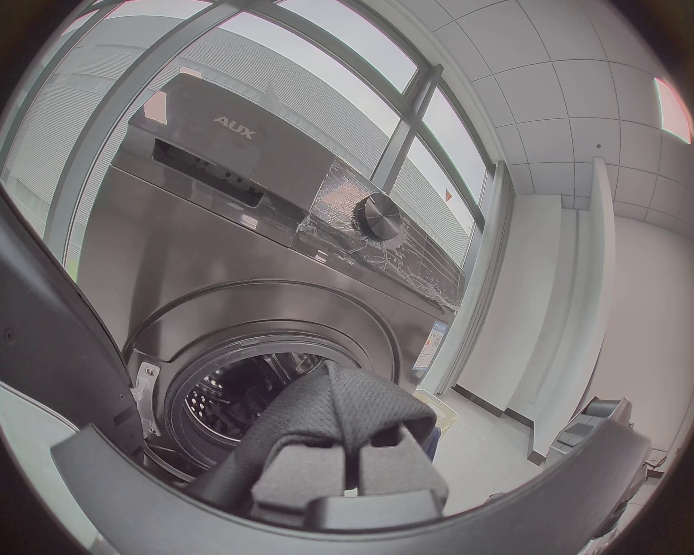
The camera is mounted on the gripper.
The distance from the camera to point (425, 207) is 137.3 cm.
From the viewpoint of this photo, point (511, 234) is 200.5 cm away.
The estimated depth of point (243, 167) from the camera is 13.9 cm.
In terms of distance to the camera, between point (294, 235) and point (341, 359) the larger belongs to point (341, 359).
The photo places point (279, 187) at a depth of 15.8 cm.
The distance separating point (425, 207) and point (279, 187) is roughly 147.1 cm.
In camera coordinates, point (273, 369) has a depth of 50.2 cm.
